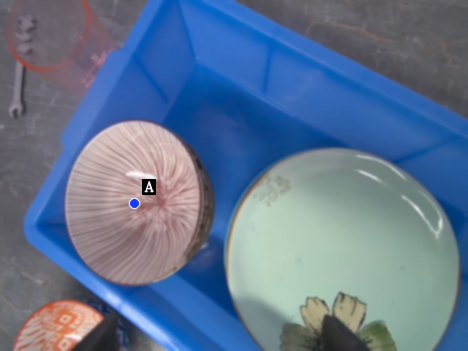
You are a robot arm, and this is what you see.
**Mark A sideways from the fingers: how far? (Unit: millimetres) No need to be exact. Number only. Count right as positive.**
-77

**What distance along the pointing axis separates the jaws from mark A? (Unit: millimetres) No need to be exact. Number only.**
133

